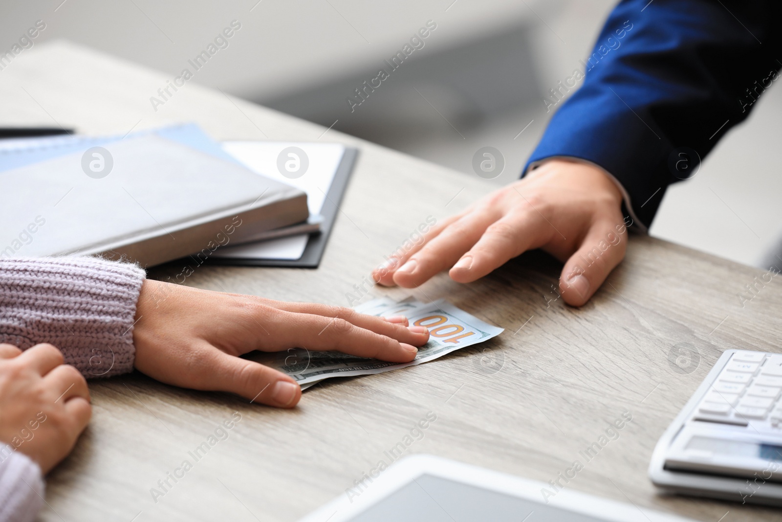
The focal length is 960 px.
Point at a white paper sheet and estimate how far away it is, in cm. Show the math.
Location: (305, 182)
Edges: (258, 258), (303, 143)
Size in the image = sqrt((303 - 258)**2 + (258 - 143)**2) = 123 px
Real size ~ 9.0 cm
Distance from the camera = focal length * real size / size in the image = 960 * 9.0 / 123 = 70.2 cm
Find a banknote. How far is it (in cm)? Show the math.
Location: (417, 314)
Edges: (255, 358), (501, 328)
Size in the image = sqrt((501 - 255)**2 + (358 - 328)**2) = 248 px
Real size ~ 13.6 cm
Distance from the camera = focal length * real size / size in the image = 960 * 13.6 / 248 = 52.6 cm
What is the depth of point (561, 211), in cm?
59.2
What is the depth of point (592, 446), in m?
0.45
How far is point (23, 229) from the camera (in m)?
0.55
